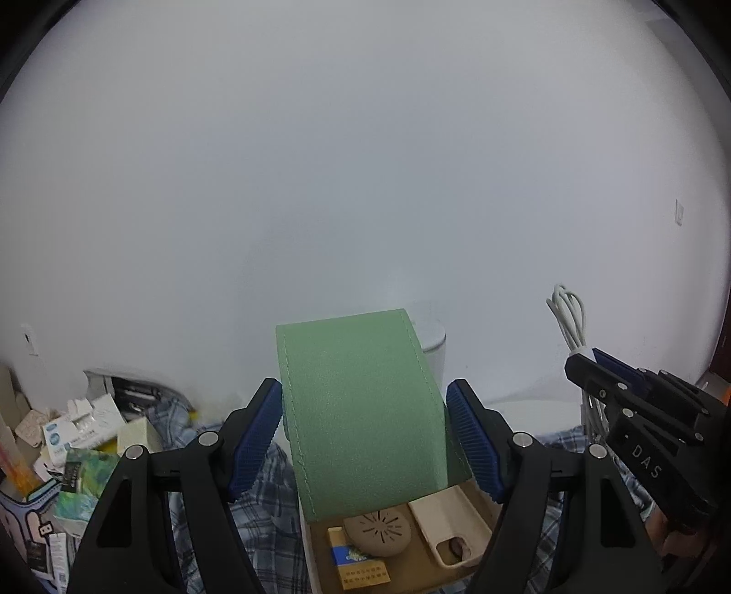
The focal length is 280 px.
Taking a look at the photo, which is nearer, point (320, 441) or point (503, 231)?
point (320, 441)

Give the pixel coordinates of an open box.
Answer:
(462, 562)

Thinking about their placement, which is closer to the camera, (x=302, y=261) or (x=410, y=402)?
(x=410, y=402)

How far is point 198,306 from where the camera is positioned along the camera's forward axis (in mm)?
389

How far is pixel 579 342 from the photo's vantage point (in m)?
0.152

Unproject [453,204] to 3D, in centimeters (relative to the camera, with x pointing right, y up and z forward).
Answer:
(13.5, 15.8, 38.9)

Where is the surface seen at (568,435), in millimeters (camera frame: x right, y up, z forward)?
(357, -223, 359)

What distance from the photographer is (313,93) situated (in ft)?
1.005

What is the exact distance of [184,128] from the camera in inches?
11.46

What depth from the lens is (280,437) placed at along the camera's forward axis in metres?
0.436

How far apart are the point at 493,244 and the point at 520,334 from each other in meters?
0.195

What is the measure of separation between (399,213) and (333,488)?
364 mm

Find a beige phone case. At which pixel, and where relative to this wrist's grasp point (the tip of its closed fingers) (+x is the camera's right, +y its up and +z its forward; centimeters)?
[450,525], offset (10.4, -22.6, 12.0)

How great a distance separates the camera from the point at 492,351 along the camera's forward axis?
489mm

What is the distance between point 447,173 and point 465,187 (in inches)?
1.46

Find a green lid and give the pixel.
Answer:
(360,406)

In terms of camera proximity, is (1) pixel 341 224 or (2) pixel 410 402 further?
(1) pixel 341 224

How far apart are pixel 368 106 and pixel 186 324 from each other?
0.438m

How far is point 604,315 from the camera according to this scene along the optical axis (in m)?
0.515

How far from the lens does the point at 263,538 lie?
226 millimetres
